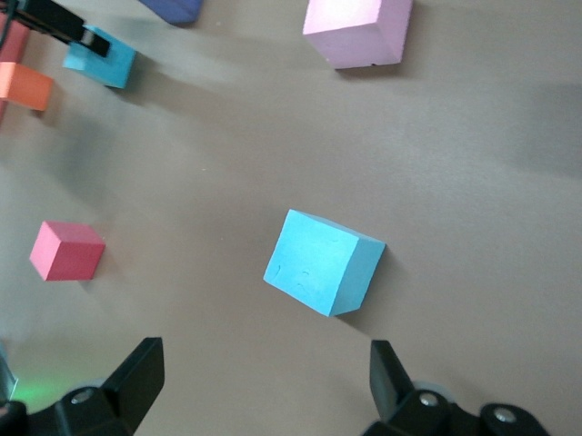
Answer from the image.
the orange cube seen at (25, 86) camera distance (centimetres): 63.7
the blue block seen at (324, 262) width estimate (centimetres): 8.2
